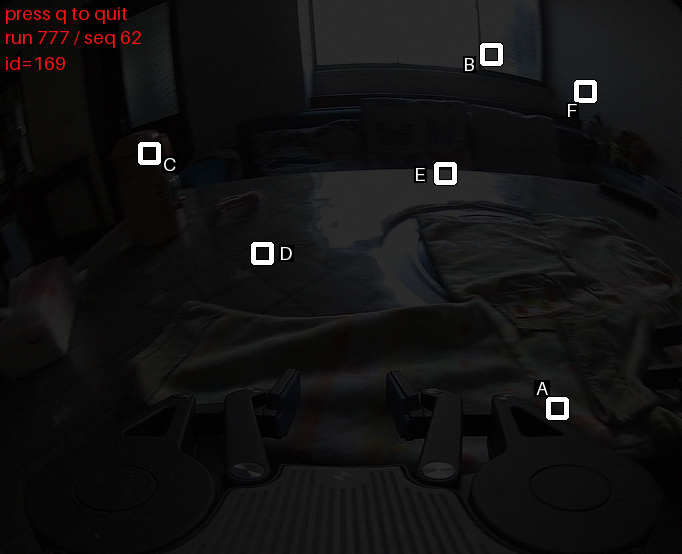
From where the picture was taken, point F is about 165.3 cm away.
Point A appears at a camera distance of 14.4 cm.
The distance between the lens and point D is 34.1 cm.
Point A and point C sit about 47.2 cm from each other.
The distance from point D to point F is 273.0 cm.
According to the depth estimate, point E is 58.0 cm from the camera.
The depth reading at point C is 34.0 cm.
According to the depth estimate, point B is 209.3 cm from the camera.
